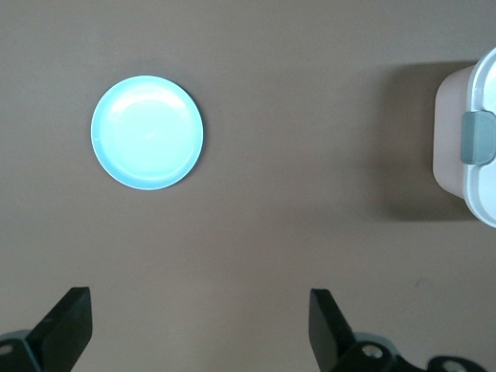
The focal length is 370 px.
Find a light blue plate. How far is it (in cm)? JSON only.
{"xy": [146, 126], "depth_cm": 61.7}
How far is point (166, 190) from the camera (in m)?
0.63
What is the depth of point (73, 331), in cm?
13.4
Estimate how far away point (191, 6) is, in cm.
59.1
